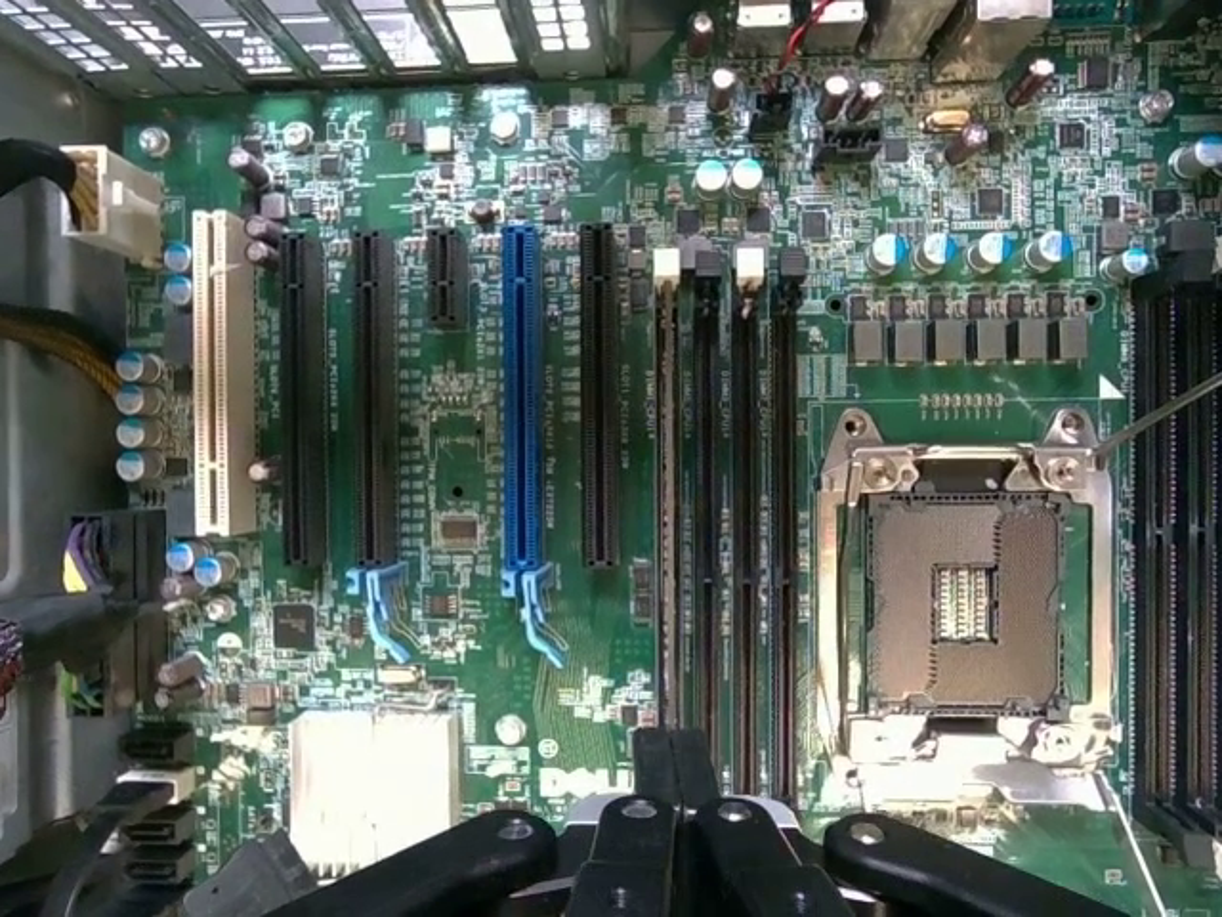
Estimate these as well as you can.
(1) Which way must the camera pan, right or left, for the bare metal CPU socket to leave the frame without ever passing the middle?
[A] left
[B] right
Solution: [A]
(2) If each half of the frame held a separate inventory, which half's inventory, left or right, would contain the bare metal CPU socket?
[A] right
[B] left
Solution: [A]
